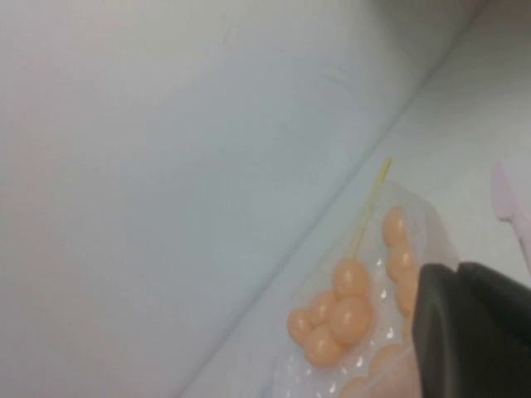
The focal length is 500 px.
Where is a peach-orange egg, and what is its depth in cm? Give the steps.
Pixel: (351, 279)
Endpoints: (333, 278), (369, 278)
Span in the image = 369 - 333 = 36 px
Real span: about 3.9 cm
Distance from the camera = focal length * real span / span in the image = 500 * 3.9 / 36 = 54.2 cm
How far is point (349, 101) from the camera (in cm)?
72.3
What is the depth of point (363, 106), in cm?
72.8
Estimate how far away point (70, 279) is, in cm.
76.8
